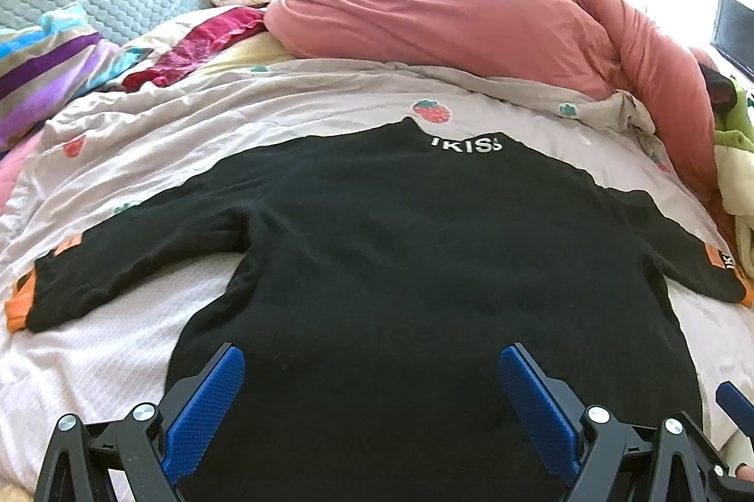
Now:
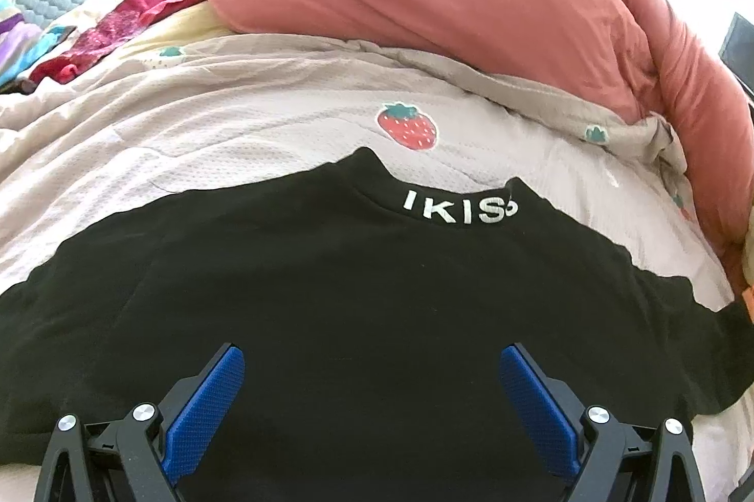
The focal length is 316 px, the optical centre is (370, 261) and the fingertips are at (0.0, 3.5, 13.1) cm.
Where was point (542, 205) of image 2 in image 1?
[517, 144]
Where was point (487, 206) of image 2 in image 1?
[480, 143]
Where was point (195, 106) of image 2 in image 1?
[294, 100]
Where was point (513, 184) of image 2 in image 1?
[498, 135]
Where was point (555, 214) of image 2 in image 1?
[528, 149]
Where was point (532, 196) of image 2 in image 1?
[510, 140]
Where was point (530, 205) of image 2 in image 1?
[509, 144]
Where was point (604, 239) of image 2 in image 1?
[567, 165]
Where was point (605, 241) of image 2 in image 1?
[569, 166]
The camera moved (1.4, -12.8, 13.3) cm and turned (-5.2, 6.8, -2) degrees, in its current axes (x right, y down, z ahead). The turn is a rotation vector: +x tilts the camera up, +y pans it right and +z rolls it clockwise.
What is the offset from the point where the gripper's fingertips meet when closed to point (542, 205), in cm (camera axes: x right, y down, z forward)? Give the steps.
In image 1: (517, 144)
Lens distortion: too large to triangulate
Estimated depth ≈ 22.3 cm
Right of the camera ≈ 13.8 cm
Down from the camera ≈ -4.5 cm
From the fingertips = (right, down, depth) - fingertips = (13.8, -4.5, 22.3) - (0.0, 3.5, 13.1) = (13.8, -8.0, 9.2) cm
Is that point where the fingertips would close? no
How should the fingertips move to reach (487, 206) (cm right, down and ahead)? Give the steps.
In image 1: (480, 143)
Lens distortion: too large to triangulate
Estimated depth ≈ 20.6 cm
Right of the camera ≈ 8.1 cm
Down from the camera ≈ -3.8 cm
From the fingertips = (right, down, depth) - fingertips = (8.1, -3.8, 20.6) - (0.0, 3.5, 13.1) = (8.1, -7.3, 7.5) cm
Is that point where the fingertips would close? no
